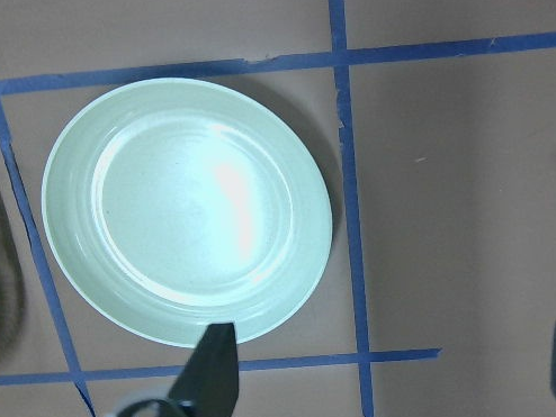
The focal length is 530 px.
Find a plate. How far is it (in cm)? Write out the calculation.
Location: (187, 214)
Edge pixels: (46, 226), (328, 197)
Apparent size = √((328 − 46)² + (226 − 197)²) = 283 px
True size ≈ 19.4 cm
Depth = focal length × true size / apparent size = 530 × 19.4 / 283 = 36.3 cm
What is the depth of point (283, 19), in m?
0.336
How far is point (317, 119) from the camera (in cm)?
35.9
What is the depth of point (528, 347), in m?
0.424
